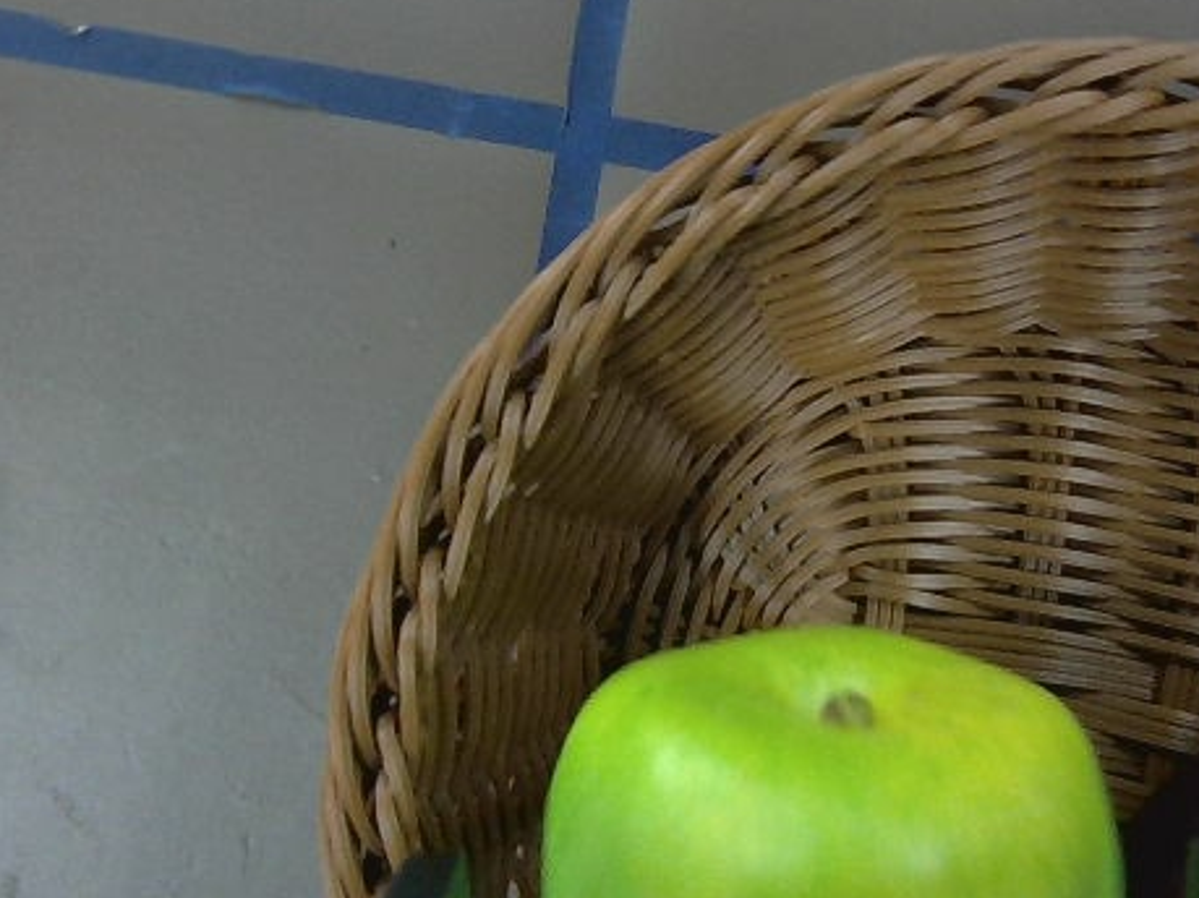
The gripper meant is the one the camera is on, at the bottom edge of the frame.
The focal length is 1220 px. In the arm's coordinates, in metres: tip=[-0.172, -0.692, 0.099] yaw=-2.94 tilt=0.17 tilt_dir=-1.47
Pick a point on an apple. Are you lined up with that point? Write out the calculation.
Apple: at (834, 844)
Where the gripper would land: (820, 878)
Error right in the picture: about 0.002 m
Error up in the picture: about 0.005 m
Picture right, in the arm's axes = (cos(yaw), sin(yaw)) = (cos(-2.94), sin(-2.94)) = (-0.980, -0.200)
Picture up, in the arm's axes = (-sin(yaw), cos(yaw)) = (0.200, -0.980)
Move = error right * picture right + error up * picture up = 0.002 * (-0.980, -0.200) + 0.005 * (0.200, -0.980) = (-0.001, -0.005) m
New position = tip + move = (-0.172, -0.692) + (-0.001, -0.005) = (-0.173, -0.697) m
Distance to move = sqrt((-0.001)^2 + (-0.005)^2) = 0.005 m
Lined up (within 0.02 m)? 0.005 < 0.02, so yes
